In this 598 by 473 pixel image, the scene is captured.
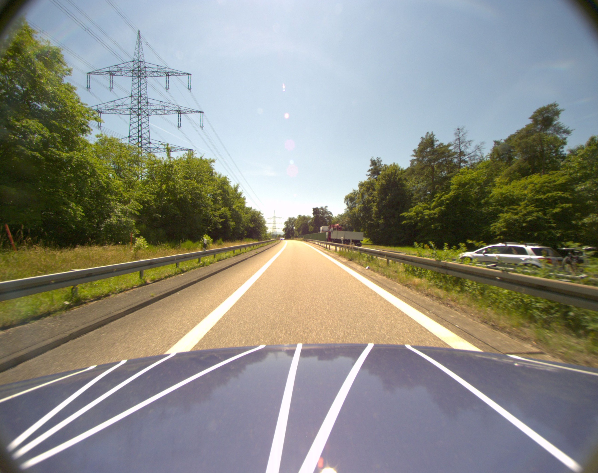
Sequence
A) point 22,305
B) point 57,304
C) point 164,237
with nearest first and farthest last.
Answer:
point 22,305 < point 57,304 < point 164,237

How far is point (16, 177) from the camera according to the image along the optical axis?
9665 mm

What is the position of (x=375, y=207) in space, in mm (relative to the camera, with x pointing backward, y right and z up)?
(-38167, 13647, 5652)

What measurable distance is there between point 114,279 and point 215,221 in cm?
2371

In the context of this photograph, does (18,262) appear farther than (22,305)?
Yes

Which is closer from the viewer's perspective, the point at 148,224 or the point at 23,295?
the point at 23,295

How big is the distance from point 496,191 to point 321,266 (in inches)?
1058

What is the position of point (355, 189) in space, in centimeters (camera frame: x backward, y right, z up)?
(-4798, 1258, 1115)

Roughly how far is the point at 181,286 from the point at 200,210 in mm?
20980

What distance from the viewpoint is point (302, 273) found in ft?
29.6

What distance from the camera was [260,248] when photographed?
85.1 feet

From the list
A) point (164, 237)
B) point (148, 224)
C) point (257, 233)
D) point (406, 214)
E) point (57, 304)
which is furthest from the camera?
point (257, 233)

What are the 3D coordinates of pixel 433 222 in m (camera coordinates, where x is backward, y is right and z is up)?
(-29.86, 18.96, 2.31)

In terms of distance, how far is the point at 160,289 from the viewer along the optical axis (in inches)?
253

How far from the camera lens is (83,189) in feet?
36.5

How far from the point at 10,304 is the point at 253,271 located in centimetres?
715

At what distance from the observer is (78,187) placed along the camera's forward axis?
11.4 meters

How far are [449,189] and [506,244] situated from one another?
10.0 meters

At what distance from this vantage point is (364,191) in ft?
142

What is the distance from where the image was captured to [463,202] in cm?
2816

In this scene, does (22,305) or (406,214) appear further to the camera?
(406,214)

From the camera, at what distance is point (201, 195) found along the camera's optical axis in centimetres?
2308

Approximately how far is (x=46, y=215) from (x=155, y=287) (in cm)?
1081
